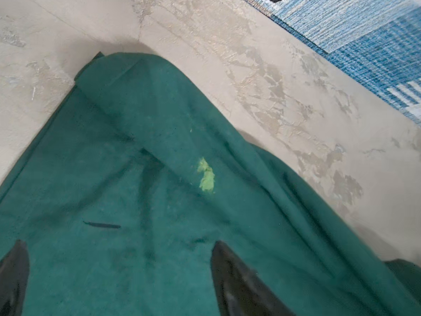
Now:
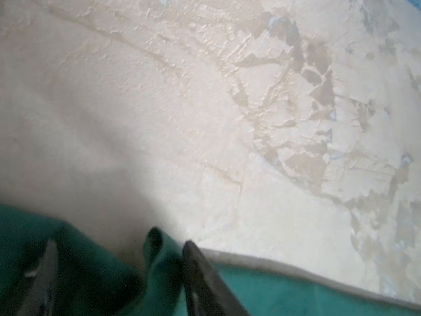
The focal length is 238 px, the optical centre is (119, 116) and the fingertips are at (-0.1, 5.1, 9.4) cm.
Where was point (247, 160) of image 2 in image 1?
[234, 103]
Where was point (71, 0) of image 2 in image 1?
[164, 21]
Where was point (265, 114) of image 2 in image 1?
[243, 87]
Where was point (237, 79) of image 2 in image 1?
[229, 68]
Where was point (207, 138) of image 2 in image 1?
[214, 86]
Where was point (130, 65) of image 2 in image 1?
[183, 48]
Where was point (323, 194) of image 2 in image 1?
[278, 139]
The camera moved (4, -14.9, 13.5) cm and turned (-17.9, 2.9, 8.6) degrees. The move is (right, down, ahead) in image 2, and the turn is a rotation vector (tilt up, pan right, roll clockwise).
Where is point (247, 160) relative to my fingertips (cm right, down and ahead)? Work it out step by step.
In image 1: (234, 103)
Lens distortion: small
Corrected for the turn = (234, 103) rotated by (17.9, -2.9, -8.6) degrees = (219, 8)
Disparity in y = 8 − 160 = -152 px
Pixels from centre = 8 − 116 = -108 px
Depth = (focal length × move down − pixels from centre × move ahead) / disparity = (238 × (-14.9) − (-108) × 13.5) / (-152) = (-3546.2 − (-1458)) / (-152) = -2088.2 / (-152) = 13.7 cm
Right of the camera ≈ 7.4 cm
Down from the camera ≈ 2.4 cm
From the fingertips = (right, down, depth) − fingertips = (7.4, 2.4, 13.7) − (-0.1, 5.1, 9.4) = (7.5, -2.7, 4.3) cm
Would the fingertips close on that exact spot? no
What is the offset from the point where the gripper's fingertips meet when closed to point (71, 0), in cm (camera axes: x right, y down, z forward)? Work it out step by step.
In image 1: (164, 21)
Lens distortion: small, but non-square pixels can throw off triangulation
Depth ≈ 10.7 cm
Right of the camera ≈ -2.2 cm
Down from the camera ≈ -4.9 cm
From the fingertips = (right, down, depth) − fingertips = (-2.2, -4.9, 10.7) − (-0.1, 5.1, 9.4) = (-2.1, -10.0, 1.3) cm
Would the fingertips close on that exact spot? no
